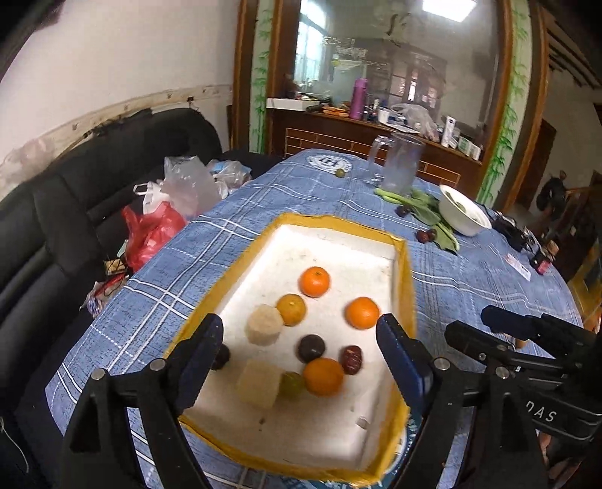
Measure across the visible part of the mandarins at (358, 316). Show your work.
Actual size ≈ 3.5 cm
Opposite edges: (351, 326), (373, 300)
Apparent size = sqrt((373 - 351)^2 + (326 - 300)^2) = 34 px
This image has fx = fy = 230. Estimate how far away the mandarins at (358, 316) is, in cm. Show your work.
Distance from the camera = focal length * actual size / apparent size = 230 * 3.5 / 34 = 23.7 cm
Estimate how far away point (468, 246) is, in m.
0.385
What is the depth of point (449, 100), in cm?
85.5
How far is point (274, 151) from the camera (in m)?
1.301
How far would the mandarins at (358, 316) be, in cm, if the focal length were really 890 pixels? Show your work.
Distance from the camera = focal length * actual size / apparent size = 890 * 3.5 / 34 = 91.6 cm
